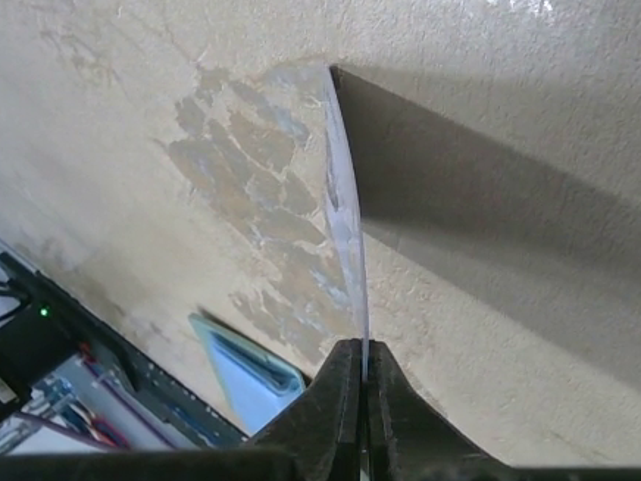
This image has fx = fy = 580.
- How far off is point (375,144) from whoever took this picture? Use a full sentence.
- Point (375,144) sits 0.160 m from the camera.
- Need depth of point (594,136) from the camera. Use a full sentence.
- The camera sees point (594,136) at a depth of 0.115 m.
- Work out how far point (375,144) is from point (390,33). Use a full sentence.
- The direct distance between point (375,144) and point (390,33) works out to 0.032 m.
